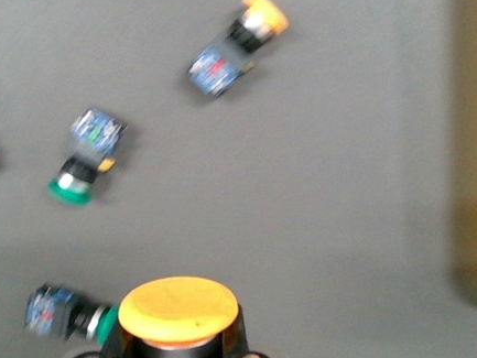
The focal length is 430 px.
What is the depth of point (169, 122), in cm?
36.9
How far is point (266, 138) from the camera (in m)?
0.367
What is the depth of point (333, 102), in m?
0.358
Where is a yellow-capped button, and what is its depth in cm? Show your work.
Location: (177, 315)
Edge pixels: (118, 312), (238, 312)
Apparent span = 238 - 118 = 120 px
Actual span ≈ 4.1 cm
Depth = focal length · actual span / apparent span = 430 · 4.1 / 120 = 14.7 cm
